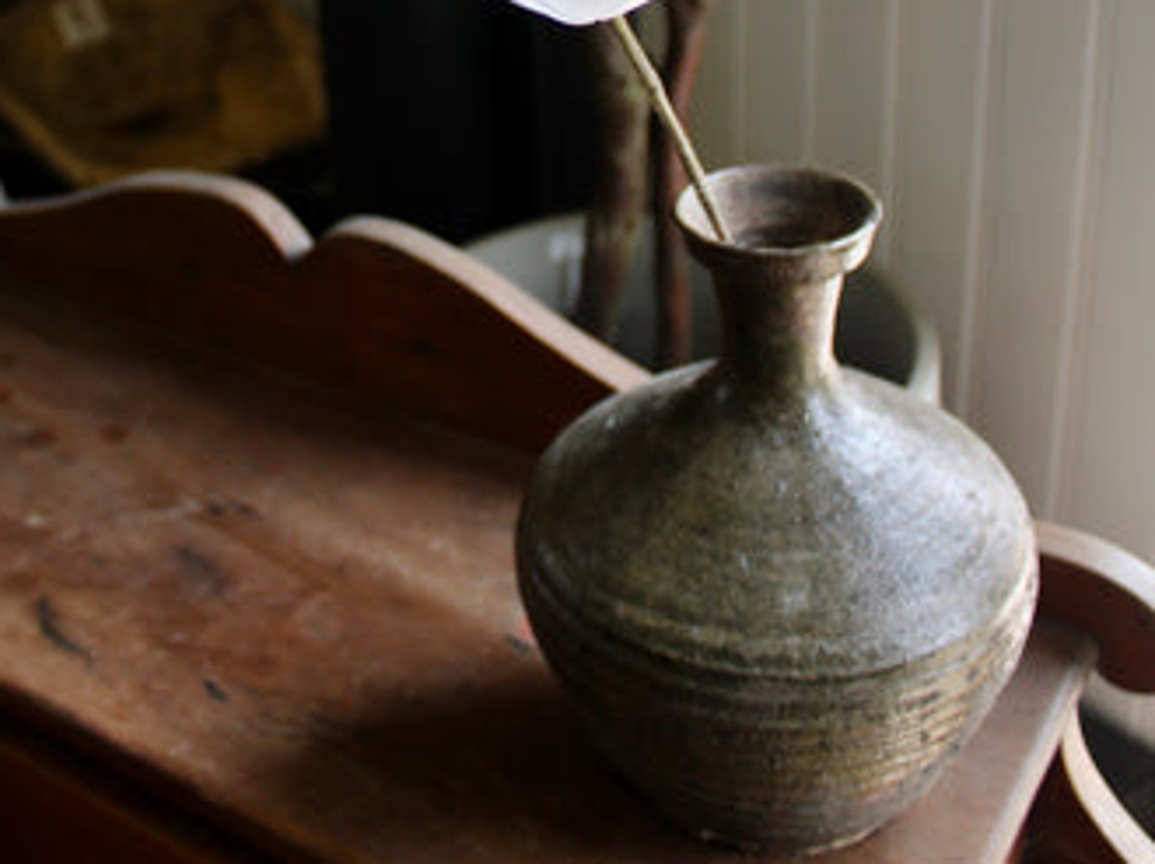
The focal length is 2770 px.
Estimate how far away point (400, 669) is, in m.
1.19
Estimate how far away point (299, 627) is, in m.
1.22
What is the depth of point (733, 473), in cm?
101.5
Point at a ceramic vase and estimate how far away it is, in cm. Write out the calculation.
Pixel: (778, 554)
Opposite edges: (764, 169), (785, 848)
Apparent span = sqrt((785 - 764)**2 + (848 - 169)**2) = 679 px
Actual span ~ 24.7 cm
Distance from the camera = focal length * actual span / apparent span = 2770 * 24.7 / 679 = 100.8 cm
